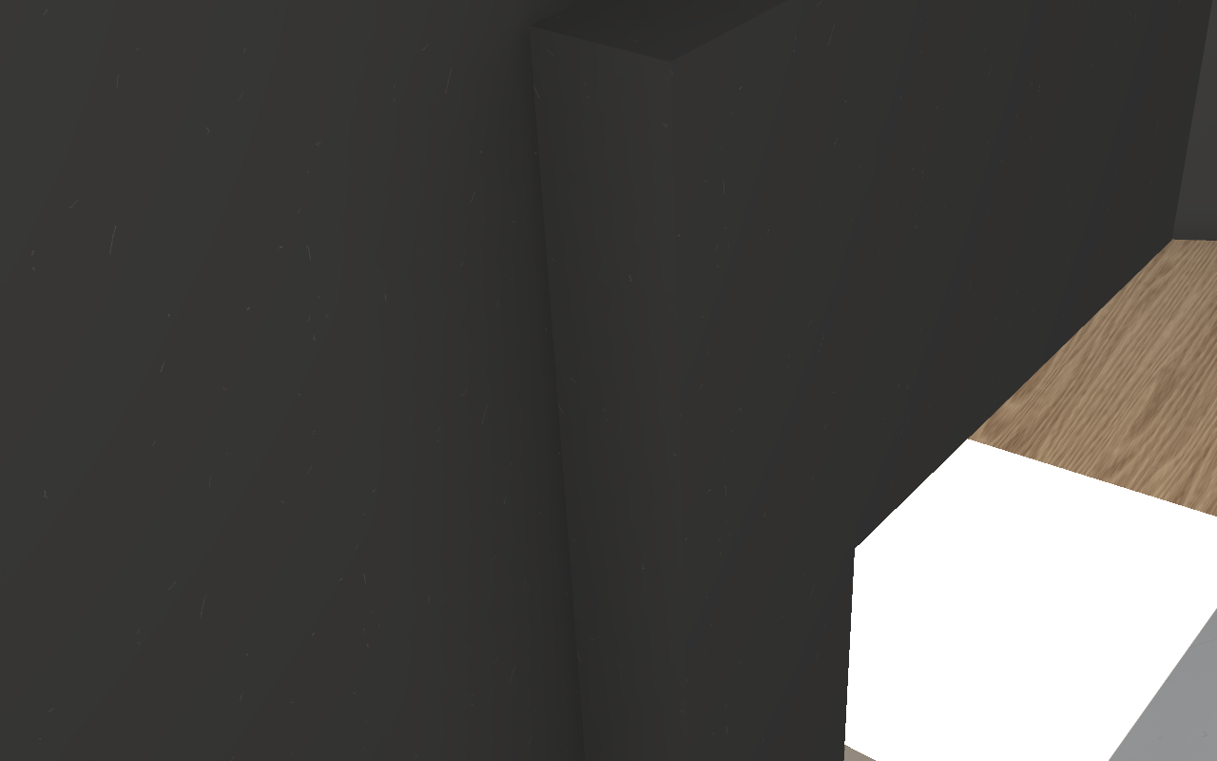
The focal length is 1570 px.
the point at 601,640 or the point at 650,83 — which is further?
the point at 601,640

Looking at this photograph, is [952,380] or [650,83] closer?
[650,83]

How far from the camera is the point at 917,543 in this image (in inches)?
21.96

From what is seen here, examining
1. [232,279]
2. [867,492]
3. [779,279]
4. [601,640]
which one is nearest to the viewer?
[232,279]

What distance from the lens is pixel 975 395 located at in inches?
15.93

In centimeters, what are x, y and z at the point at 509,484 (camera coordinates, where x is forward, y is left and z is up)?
(25.5, 1.6, -1.7)

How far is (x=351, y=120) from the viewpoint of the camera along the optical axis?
0.662ft

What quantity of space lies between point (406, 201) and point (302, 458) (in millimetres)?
38

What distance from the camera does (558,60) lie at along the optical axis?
0.220m

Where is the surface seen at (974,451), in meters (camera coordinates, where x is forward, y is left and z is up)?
(0.602, -0.140, -0.027)

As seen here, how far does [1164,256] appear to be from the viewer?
234.1 cm

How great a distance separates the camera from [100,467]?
0.188 meters

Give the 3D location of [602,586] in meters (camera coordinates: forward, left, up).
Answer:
(0.271, 0.001, -0.036)

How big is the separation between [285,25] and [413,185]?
0.033 m

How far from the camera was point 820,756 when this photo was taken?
32.8cm

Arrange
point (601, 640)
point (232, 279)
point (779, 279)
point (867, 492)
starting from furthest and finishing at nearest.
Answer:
point (867, 492)
point (601, 640)
point (779, 279)
point (232, 279)

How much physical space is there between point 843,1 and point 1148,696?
32.6 cm

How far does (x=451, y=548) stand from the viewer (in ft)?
0.814

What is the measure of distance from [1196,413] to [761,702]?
185.1 centimetres

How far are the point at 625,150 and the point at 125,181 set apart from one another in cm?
7.2

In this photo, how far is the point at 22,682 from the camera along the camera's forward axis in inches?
7.44

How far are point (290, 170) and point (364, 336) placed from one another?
29mm
